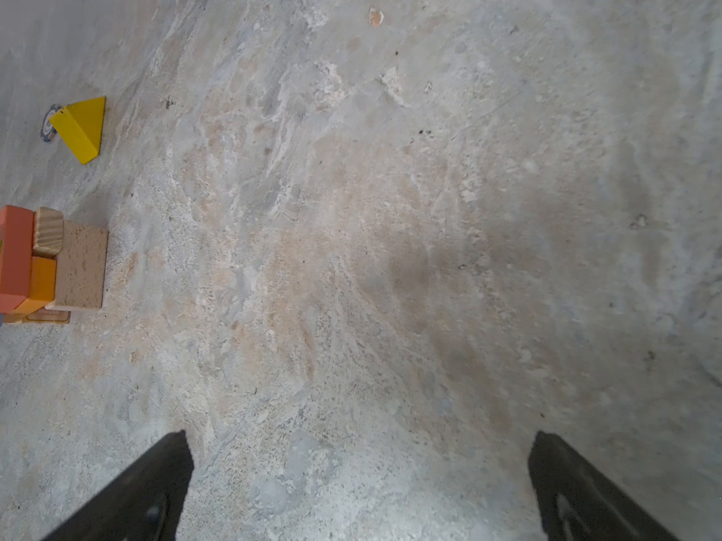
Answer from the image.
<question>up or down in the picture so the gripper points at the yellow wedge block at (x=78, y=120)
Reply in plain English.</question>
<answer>Head up to aim at the yellow wedge block at (x=78, y=120).</answer>
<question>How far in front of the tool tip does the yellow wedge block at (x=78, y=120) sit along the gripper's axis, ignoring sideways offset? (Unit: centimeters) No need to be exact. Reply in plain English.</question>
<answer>About 26 centimetres, forward only.</answer>
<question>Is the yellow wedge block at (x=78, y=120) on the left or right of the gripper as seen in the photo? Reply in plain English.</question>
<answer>My answer: left.</answer>
